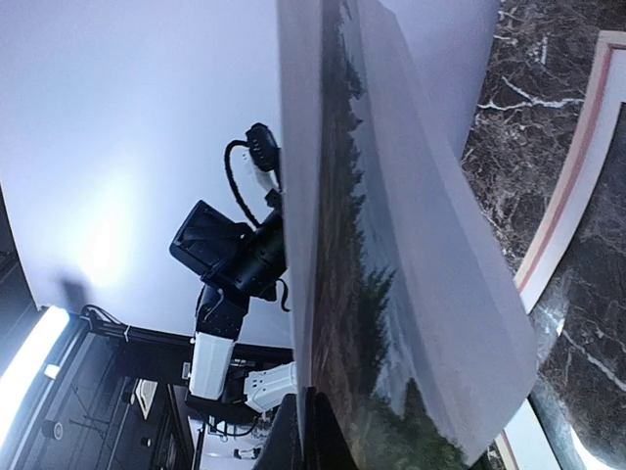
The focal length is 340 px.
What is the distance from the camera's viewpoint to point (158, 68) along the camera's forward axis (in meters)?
0.463

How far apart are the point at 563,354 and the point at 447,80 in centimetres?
44.7

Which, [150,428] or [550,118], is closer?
[550,118]

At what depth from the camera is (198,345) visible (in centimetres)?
43.0

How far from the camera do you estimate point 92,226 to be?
59.8cm

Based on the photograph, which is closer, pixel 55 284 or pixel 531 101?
pixel 531 101

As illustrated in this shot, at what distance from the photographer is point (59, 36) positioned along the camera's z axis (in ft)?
1.345

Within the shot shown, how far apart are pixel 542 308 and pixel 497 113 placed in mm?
282

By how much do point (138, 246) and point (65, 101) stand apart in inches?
12.72

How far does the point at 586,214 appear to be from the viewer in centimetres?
24.4

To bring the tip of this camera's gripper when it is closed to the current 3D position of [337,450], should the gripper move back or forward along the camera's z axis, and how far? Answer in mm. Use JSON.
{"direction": "back", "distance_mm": 31}

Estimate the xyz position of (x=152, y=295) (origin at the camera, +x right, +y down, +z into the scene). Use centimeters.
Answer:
(-33.8, 13.2, 68.5)

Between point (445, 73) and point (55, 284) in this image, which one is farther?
point (55, 284)

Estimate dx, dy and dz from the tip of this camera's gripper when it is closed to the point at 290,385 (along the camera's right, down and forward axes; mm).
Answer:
(-23, 186, 406)

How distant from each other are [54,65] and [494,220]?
0.768m

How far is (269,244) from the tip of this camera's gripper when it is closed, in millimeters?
270

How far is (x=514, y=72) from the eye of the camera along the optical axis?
36.1 cm

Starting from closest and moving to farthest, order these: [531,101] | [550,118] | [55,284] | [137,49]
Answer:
[550,118], [531,101], [137,49], [55,284]

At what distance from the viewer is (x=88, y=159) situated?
0.530 m

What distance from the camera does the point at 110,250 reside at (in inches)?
24.65

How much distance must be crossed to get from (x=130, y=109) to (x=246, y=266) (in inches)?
14.33

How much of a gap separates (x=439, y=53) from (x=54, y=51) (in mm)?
674

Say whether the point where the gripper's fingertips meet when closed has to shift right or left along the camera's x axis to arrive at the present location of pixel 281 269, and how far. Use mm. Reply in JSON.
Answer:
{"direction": "left", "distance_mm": 26}

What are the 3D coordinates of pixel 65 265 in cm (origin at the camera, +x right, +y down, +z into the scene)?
(-55.8, 7.0, 64.4)

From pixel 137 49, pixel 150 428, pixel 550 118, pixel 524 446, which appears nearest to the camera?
pixel 524 446

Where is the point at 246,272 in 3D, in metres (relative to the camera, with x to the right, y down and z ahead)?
(-0.064, 0.041, 0.369)

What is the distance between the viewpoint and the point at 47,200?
22.17 inches
